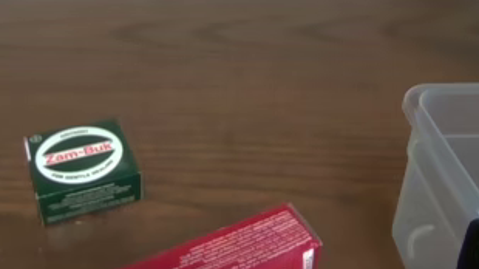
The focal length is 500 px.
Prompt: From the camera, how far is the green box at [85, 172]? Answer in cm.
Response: 31.4 cm

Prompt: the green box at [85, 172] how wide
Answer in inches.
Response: 2.5 in

